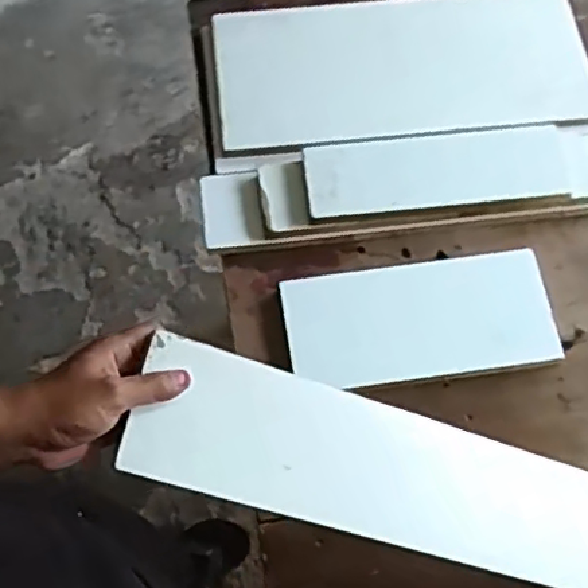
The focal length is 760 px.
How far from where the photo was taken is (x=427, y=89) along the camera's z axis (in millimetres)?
992

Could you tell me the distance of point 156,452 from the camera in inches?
21.49

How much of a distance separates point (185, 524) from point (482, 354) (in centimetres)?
89.5

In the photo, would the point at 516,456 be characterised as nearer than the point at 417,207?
Yes

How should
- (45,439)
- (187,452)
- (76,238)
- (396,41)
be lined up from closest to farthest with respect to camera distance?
(45,439) < (187,452) < (396,41) < (76,238)

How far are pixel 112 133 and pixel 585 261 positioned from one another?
1.53 meters

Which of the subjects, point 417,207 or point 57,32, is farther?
point 57,32

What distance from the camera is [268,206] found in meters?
0.93

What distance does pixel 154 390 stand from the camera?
21.12 inches

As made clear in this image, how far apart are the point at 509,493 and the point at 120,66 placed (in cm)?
180.2

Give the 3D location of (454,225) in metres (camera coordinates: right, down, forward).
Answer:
(0.192, -0.081, 0.936)

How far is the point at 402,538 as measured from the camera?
1.961 feet

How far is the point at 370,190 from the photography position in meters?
0.92

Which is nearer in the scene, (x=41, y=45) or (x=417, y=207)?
(x=417, y=207)

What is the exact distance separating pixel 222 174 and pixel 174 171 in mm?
1012

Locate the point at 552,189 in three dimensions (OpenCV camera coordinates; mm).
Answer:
(303, -121, 920)

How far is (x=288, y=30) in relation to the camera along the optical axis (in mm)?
1058

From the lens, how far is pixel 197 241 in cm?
183.2

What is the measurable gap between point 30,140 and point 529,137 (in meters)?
1.60

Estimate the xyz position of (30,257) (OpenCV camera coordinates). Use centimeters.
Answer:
(-64.7, -8.6, 188.1)

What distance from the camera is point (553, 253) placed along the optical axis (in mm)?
933

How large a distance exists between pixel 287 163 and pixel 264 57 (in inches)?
6.71

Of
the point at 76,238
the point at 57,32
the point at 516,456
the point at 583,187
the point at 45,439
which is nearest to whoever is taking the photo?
the point at 45,439
